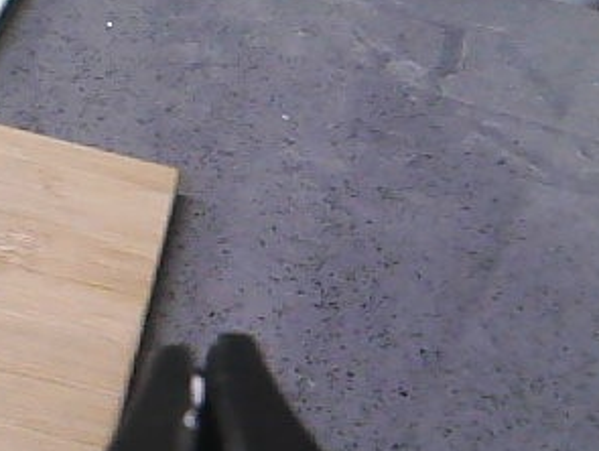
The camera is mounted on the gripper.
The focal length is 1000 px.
**Based on this photo, what's the distance between the spot at pixel (496, 135) and the spot at pixel (27, 114)? In centimetres, please. Answer in JSON.**
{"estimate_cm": 25.2}

**depth of the spot at pixel (496, 135) relative to the spot at pixel (470, 409), how much more
In centimetres, please. Answer in JSON.**
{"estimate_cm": 16.7}

**Which one is closer to the lens, the spot at pixel (161, 254) or the spot at pixel (27, 114), in this image? Answer in JSON.**
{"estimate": "spot at pixel (161, 254)"}

**How far does the spot at pixel (226, 110) lie from the point of view of this shot? In centimetres, please. Answer in JSON.**
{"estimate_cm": 50.4}

